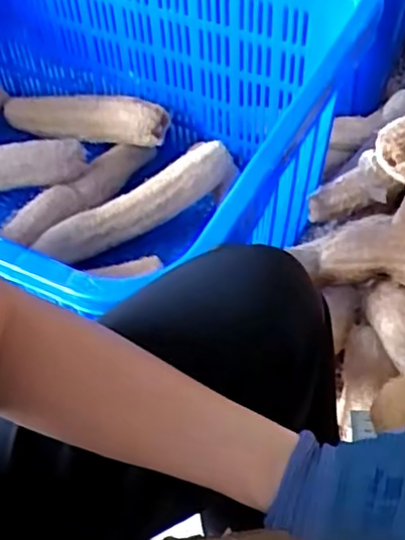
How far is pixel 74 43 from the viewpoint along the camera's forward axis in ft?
3.78

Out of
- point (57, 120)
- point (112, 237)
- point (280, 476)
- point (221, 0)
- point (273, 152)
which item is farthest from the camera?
point (57, 120)

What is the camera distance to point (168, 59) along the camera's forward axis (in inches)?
42.35

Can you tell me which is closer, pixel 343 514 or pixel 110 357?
pixel 343 514

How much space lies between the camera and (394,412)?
0.44 metres

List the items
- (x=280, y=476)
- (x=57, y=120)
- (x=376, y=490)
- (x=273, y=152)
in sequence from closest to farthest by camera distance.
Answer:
(x=376, y=490)
(x=280, y=476)
(x=273, y=152)
(x=57, y=120)

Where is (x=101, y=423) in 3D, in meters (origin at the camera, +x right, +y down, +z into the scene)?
(-0.064, 0.097, 0.414)

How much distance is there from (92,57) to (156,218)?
310 millimetres

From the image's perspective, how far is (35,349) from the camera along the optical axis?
0.41 metres

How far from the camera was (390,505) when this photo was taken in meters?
0.35

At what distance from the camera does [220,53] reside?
1009mm

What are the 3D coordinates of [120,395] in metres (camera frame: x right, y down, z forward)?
(-0.051, 0.078, 0.411)

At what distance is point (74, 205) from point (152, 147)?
0.16 m

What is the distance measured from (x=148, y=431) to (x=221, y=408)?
4.8 centimetres

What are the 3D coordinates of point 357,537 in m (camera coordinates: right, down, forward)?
(0.087, 0.150, 0.354)

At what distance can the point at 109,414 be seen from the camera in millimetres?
412

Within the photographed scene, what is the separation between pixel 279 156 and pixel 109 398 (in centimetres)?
35.0

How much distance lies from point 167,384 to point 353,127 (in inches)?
30.30

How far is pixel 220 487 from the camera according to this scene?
40.5 cm

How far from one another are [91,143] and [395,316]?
638 millimetres

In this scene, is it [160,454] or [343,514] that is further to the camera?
[160,454]

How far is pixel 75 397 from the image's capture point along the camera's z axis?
41.0 centimetres

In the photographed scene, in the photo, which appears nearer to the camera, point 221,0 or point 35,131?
point 221,0
